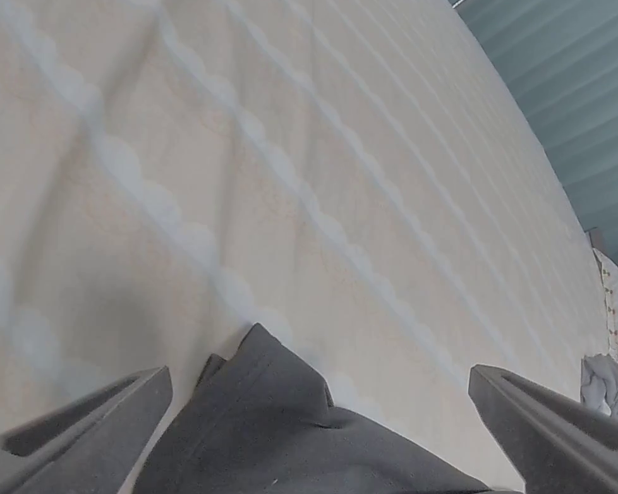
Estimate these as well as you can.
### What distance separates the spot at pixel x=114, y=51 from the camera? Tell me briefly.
0.145 metres or so.

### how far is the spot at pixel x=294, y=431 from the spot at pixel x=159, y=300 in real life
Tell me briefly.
0.087 metres

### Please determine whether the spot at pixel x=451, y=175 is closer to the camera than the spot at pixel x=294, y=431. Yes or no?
no

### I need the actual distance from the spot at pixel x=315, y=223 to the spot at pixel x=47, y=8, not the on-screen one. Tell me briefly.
That's roughly 0.208 metres.

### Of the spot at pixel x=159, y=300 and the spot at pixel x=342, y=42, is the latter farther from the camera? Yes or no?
yes

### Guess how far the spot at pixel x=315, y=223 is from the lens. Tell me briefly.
It's 0.206 metres away.

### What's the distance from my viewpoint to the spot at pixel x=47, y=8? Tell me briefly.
I'd say 0.125 metres.

